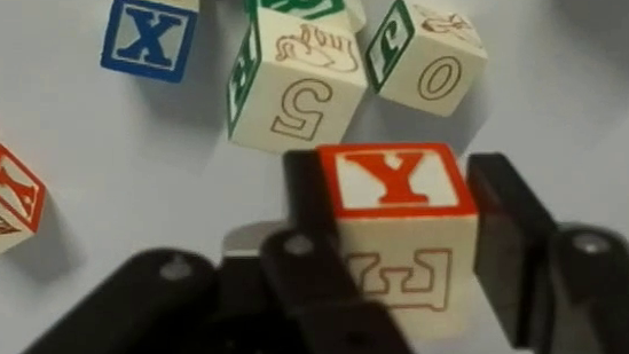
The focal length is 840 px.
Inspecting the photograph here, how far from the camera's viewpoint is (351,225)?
163 millimetres

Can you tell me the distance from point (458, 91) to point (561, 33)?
5.4 centimetres

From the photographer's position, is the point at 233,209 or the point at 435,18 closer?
the point at 435,18

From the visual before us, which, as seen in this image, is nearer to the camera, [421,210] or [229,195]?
[421,210]

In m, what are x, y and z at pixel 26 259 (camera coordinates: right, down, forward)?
(-0.130, 0.037, 0.374)

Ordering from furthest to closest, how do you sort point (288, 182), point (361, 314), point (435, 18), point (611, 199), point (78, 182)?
point (611, 199)
point (78, 182)
point (435, 18)
point (288, 182)
point (361, 314)

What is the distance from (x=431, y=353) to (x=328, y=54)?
24.9cm

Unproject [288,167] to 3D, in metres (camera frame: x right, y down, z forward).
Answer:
(-0.005, -0.002, 0.159)

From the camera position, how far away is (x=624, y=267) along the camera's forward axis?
126 mm

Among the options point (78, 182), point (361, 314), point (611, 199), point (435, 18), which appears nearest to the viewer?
point (361, 314)

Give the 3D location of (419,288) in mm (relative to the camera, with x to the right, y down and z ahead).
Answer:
(20, 22, 171)

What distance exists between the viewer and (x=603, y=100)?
0.349 m

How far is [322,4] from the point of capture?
251 millimetres

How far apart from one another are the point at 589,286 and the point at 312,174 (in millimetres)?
55

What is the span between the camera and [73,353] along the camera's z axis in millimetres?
102

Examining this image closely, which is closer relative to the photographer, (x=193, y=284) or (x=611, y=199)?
(x=193, y=284)

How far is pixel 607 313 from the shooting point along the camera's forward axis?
0.107 m

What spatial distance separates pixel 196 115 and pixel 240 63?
0.093 metres

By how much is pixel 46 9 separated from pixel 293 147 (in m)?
0.119

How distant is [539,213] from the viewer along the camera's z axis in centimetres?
14.4

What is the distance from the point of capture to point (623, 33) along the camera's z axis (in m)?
0.329

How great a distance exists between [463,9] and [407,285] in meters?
0.171

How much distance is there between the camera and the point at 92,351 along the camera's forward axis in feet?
0.335
